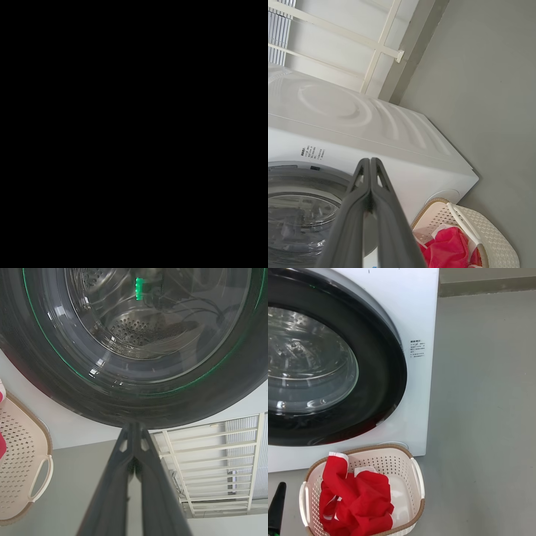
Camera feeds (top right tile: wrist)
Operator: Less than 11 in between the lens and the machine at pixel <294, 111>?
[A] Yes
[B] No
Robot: [B] No
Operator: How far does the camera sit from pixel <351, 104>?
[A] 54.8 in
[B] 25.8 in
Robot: [B] 25.8 in
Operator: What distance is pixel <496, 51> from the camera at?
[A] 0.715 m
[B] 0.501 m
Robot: [A] 0.715 m
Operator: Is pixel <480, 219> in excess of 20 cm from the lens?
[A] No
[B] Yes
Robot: [B] Yes
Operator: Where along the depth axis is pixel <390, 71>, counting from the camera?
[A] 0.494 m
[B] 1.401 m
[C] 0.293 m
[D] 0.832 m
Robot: [B] 1.401 m
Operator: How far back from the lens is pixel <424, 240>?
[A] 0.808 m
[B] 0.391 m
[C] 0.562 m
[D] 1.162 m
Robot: [C] 0.562 m
